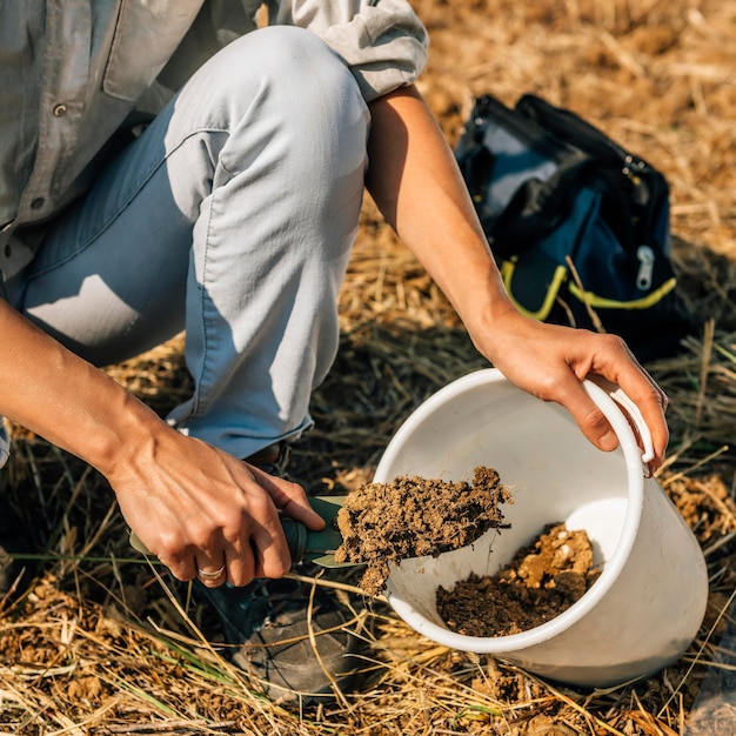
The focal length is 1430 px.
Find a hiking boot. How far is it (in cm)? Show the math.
Position in the image: (286, 623)
Opposite edges: (246, 459), (312, 701)
Span in pixels = √((312 - 246)² + (701 - 459)²) = 251 px
Real span ≈ 24.6 cm
Depth = focal length × real span / span in pixels = 1430 × 24.6 / 251 = 140.2 cm
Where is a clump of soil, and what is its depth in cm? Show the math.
Position in the image: (415, 520)
Opposite edges: (336, 550), (508, 490)
Span in pixels = √((508 - 336)² + (550 - 490)²) = 182 px
Real span ≈ 15.8 cm
Depth = focal length × real span / span in pixels = 1430 × 15.8 / 182 = 124.1 cm
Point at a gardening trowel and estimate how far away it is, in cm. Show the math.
Position in the image: (302, 536)
Opposite edges: (133, 546), (338, 532)
Span in pixels = √((338 - 133)² + (546 - 532)²) = 205 px
Real span ≈ 17.6 cm
Depth = focal length × real span / span in pixels = 1430 × 17.6 / 205 = 122.8 cm
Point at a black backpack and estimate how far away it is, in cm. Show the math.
Position in the image: (575, 223)
Opposite edges: (476, 99), (674, 350)
Span in pixels = √((674 - 476)² + (350 - 99)²) = 320 px
Real span ≈ 39.7 cm
Depth = focal length × real span / span in pixels = 1430 × 39.7 / 320 = 177.4 cm
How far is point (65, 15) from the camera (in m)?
1.253
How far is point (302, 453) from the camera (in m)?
1.657
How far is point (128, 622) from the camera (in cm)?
144.7
